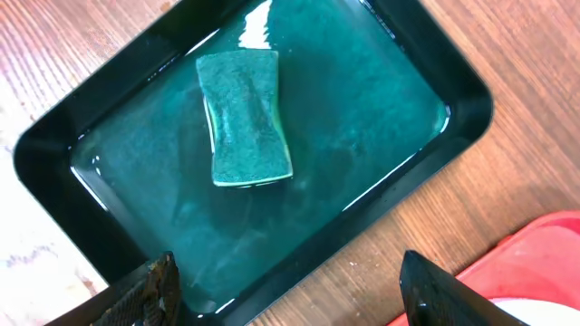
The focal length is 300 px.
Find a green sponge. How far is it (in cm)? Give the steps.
Location: (245, 118)
Endpoints: (235, 50), (253, 184)
Apparent size = √((253 - 235)² + (184 - 50)²) = 135 px
Actual size ≈ 9.1 cm
Depth = focal length · actual size / apparent size = 300 · 9.1 / 135 = 20.2 cm
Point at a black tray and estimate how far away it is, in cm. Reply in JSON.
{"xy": [471, 100], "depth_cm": 20.4}
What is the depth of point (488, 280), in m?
0.23
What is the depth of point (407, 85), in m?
0.22
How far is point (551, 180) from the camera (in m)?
0.23
